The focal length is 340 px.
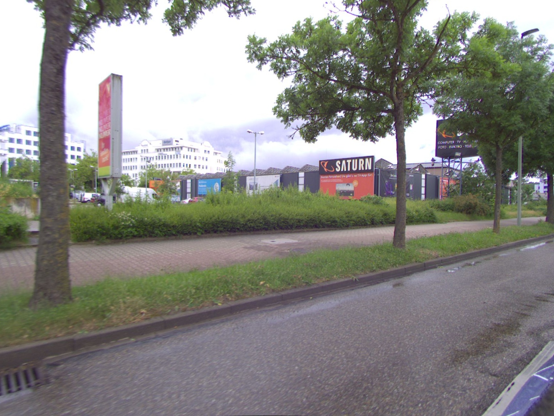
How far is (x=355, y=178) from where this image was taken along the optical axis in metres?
38.9

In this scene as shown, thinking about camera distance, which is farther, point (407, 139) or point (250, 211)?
point (250, 211)

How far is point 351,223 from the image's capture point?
1763 cm

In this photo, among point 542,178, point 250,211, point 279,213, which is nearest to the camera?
point 250,211

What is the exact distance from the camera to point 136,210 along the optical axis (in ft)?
36.1

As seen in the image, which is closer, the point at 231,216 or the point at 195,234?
the point at 195,234

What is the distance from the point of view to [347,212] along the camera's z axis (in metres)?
17.7

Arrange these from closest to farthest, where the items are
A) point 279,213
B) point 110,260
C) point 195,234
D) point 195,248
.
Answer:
point 110,260, point 195,248, point 195,234, point 279,213

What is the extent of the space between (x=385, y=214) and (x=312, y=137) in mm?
8941

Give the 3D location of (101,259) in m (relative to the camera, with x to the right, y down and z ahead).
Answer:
(-3.96, 1.11, 7.66)

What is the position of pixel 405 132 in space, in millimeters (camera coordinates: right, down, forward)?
(4395, -2490, 11872)

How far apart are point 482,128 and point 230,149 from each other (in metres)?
15.1

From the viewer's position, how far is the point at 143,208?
438 inches

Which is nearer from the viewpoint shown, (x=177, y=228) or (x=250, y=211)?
(x=177, y=228)

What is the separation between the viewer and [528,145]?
21182 millimetres

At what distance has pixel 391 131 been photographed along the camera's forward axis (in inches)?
476

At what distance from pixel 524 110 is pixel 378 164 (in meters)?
28.2

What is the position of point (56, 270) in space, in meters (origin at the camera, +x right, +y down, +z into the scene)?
(-4.26, 1.16, 6.54)

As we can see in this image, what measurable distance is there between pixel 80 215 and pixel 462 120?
15635 mm

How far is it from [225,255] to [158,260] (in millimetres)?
1676

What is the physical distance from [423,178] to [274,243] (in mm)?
39754

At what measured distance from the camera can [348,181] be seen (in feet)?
130

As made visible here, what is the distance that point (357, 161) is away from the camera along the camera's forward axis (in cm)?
3844
